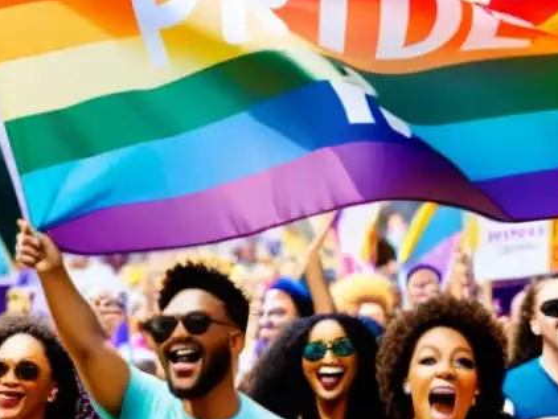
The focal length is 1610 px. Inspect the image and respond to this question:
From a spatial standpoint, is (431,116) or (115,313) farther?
(115,313)

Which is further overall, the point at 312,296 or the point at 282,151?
the point at 312,296

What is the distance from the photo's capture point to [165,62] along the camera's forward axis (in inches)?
188

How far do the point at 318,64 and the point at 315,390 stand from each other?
1225 millimetres

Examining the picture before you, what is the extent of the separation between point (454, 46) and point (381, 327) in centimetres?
208

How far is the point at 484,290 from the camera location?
1044 centimetres

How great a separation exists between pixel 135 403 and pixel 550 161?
5.43 ft

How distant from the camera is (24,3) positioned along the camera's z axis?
4657mm

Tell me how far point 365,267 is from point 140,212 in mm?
8222

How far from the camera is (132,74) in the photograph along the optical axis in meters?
4.72

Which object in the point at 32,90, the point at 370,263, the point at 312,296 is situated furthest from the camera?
the point at 370,263

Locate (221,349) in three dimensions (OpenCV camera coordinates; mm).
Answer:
(-160, 390, 4494)

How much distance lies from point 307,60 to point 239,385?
5.56 feet

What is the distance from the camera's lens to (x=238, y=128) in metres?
4.78

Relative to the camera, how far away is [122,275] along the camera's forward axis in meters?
16.8

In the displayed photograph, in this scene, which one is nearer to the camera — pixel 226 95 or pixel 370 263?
pixel 226 95

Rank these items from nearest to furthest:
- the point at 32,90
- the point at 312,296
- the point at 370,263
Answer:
1. the point at 32,90
2. the point at 312,296
3. the point at 370,263

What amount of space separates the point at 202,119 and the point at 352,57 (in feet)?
1.83

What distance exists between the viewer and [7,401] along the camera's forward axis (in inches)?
191

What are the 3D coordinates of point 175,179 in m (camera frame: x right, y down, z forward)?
(-0.30, -0.09, 4.67)

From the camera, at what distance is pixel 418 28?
511cm

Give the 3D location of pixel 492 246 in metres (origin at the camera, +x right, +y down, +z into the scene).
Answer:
(1.28, 0.22, 9.59)

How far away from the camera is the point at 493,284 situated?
10131 mm
